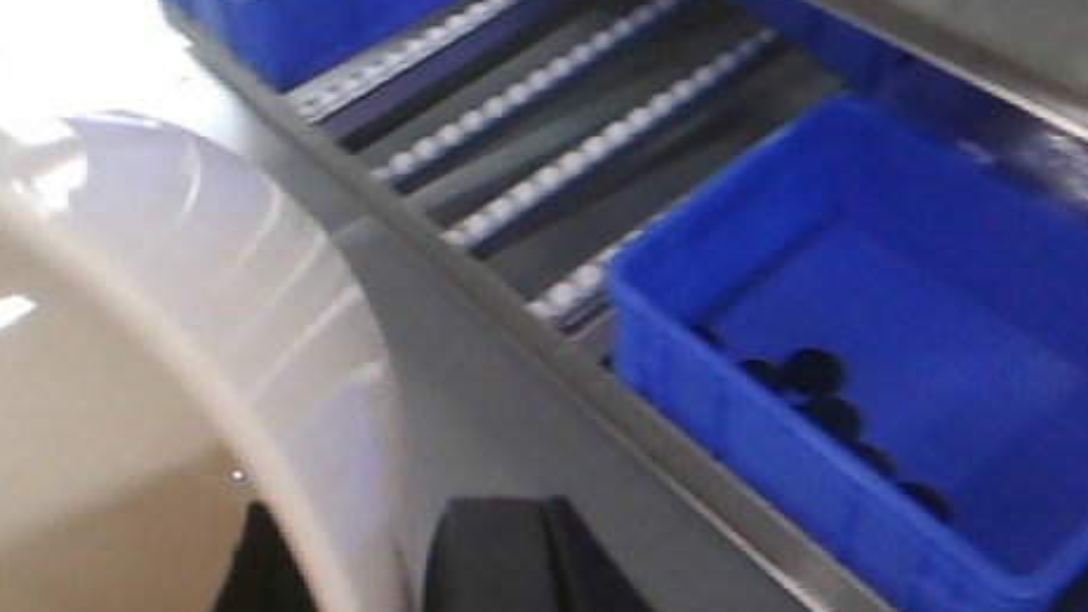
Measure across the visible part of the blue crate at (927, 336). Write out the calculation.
Real span ≈ 37.7 cm
Edge pixels: (782, 512), (1042, 199)
Apparent span = sqrt((1042 - 782)^2 + (512 - 199)^2) = 407 px
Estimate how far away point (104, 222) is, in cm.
9.6
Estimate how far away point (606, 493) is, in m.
1.197
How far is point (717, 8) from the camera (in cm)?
159.9
